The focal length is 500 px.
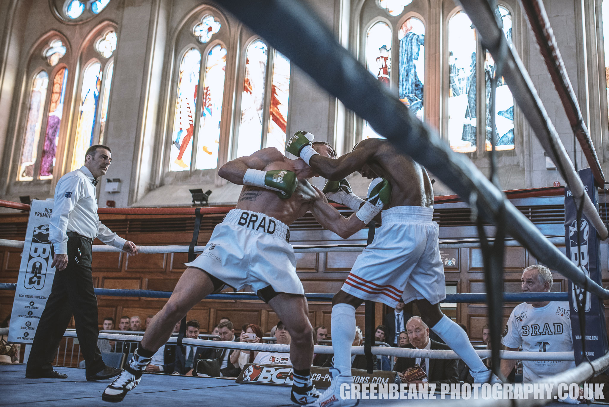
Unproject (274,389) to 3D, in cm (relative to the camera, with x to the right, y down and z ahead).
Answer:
(-15, 91, 247)

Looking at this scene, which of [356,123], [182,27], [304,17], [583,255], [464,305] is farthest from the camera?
[182,27]

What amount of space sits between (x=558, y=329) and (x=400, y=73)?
624cm

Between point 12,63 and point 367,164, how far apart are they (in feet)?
35.4

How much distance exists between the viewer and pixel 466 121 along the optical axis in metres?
7.89

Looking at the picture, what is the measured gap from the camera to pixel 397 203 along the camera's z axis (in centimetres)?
216

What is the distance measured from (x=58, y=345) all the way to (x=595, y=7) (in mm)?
8003

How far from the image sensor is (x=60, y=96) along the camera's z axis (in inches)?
414

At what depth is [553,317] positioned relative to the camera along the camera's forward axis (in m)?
2.91

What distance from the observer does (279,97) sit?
30.1 feet

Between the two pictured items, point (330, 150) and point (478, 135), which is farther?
point (478, 135)

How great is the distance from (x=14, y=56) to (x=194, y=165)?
15.8 ft

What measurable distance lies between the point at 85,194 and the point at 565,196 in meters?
2.44

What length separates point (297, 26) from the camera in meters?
0.40

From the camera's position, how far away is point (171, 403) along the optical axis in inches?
72.1

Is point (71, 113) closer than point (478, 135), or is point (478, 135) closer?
point (478, 135)

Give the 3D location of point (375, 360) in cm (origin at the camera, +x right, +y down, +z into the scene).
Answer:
(51, 113, 364)

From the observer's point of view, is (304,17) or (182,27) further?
(182,27)

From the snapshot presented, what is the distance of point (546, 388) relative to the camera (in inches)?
34.8

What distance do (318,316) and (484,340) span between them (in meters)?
2.40

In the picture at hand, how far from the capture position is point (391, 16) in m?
8.71

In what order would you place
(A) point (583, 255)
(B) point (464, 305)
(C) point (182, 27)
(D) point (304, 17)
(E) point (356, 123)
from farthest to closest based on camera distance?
(C) point (182, 27) > (E) point (356, 123) > (B) point (464, 305) > (A) point (583, 255) > (D) point (304, 17)

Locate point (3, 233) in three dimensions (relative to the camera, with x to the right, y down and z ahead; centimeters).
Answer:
(-533, 53, 895)
